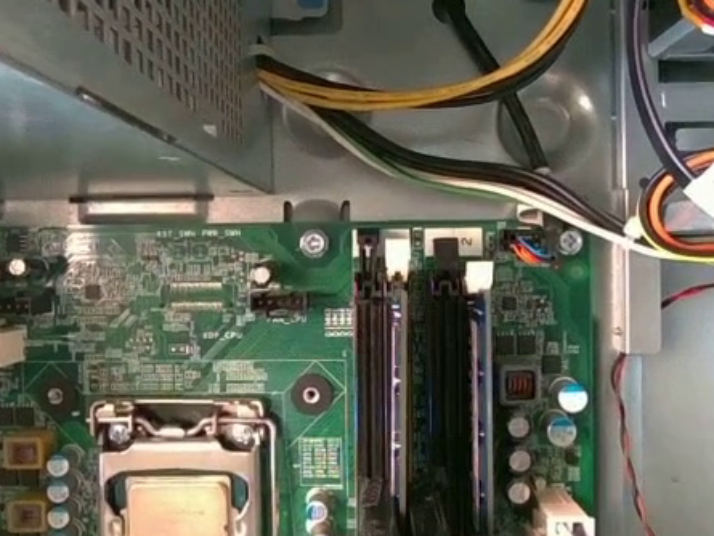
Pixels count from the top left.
camera-to-point at (145, 305) distance (mm): 185
camera-nearest of the point at (620, 456) and the point at (340, 106): point at (340, 106)
more remote of the point at (684, 130) and the point at (172, 105): point at (684, 130)
